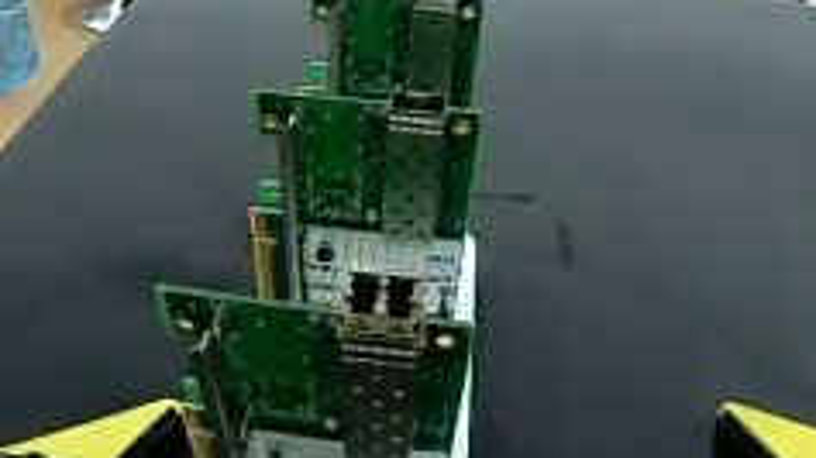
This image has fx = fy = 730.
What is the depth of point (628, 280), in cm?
36.4
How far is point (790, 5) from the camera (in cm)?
69.8
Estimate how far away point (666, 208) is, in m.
0.415
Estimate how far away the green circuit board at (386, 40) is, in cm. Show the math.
Physical span ~ 5.6 cm
Opposite edges: (328, 36), (476, 47)
Span in pixels = sqrt((476 - 328)**2 + (47 - 36)**2) = 148 px
Depth = focal length * physical span / span in pixels = 730 * 5.6 / 148 = 27.6 cm
